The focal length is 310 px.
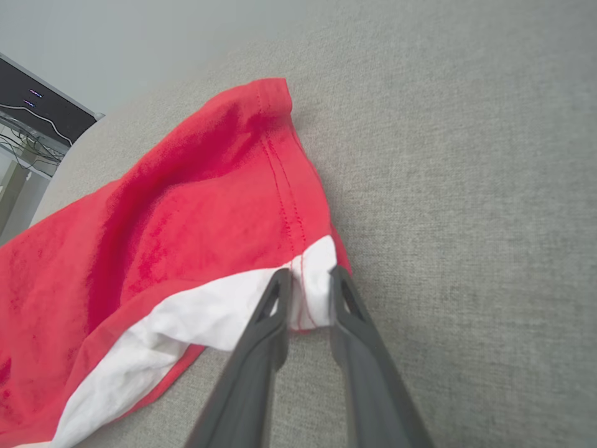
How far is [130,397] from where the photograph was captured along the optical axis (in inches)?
5.97

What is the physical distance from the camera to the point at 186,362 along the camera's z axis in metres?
0.152

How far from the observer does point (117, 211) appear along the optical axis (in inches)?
6.36

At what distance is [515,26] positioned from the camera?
0.477ft

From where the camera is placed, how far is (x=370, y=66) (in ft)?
0.617

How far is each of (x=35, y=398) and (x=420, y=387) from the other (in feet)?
0.726

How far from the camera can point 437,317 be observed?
0.349ft

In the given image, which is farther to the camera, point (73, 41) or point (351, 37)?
point (73, 41)

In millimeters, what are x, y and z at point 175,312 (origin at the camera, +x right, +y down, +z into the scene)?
(-53, 38, 134)

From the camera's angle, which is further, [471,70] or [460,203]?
[471,70]

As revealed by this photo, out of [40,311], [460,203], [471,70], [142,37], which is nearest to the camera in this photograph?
[460,203]

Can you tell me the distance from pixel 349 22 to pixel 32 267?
272 millimetres

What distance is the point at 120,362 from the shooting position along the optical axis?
0.490ft

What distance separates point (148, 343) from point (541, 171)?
0.597 feet

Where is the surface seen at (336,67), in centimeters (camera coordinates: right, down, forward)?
(2.6, -10.6, 20.6)

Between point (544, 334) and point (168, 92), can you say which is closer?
point (544, 334)

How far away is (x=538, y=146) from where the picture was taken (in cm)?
11.3

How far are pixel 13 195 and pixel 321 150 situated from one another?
6.990 feet

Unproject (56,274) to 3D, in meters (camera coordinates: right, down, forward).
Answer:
(-0.137, 0.029, 0.174)

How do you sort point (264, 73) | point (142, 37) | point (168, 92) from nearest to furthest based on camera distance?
point (264, 73) < point (168, 92) < point (142, 37)

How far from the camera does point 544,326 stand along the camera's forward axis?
90mm

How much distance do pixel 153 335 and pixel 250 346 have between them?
0.101 metres

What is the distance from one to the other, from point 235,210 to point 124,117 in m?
0.370
